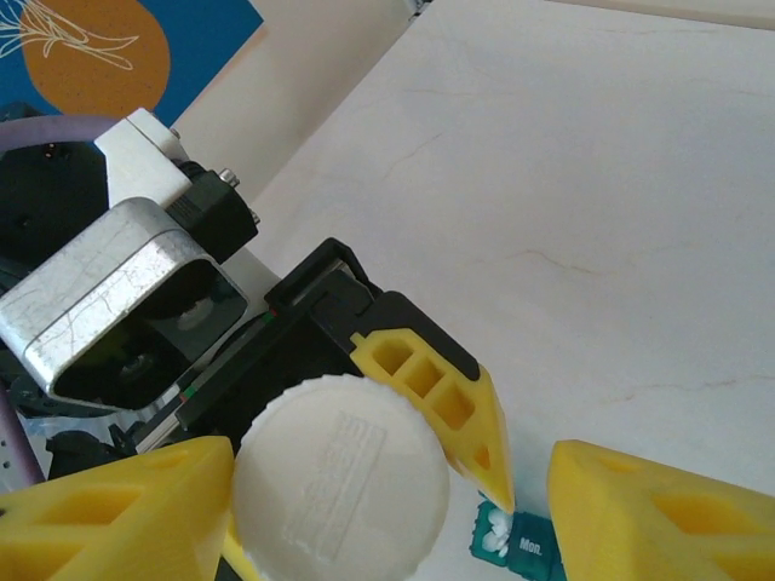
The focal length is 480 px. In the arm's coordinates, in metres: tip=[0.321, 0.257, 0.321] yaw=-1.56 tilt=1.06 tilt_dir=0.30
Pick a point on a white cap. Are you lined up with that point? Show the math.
White cap: at (340, 499)
Where the gripper would land if lowered straight down: (391, 460)
Offset right in the picture ≈ -0.006 m
Offset up in the picture ≈ -0.008 m
Picture right, in the arm's axes = (cos(yaw), sin(yaw)) = (cos(-1.56), sin(-1.56)) = (0.011, -1.000)
Picture up, in the arm's axes = (-sin(yaw), cos(yaw)) = (1.000, 0.011)
Move = offset right × picture right + offset up × picture up = -0.006 × (0.011, -1.000) + (-0.008) × (1.000, 0.011) = (-0.008, 0.006) m
Goal = tip + move = (0.321, 0.257) + (-0.008, 0.006) = (0.313, 0.263) m
Distance to move = √((-0.008)² + 0.006²) = 0.010 m
Lined up (within 0.02 m)? 0.010 < 0.02, so yes
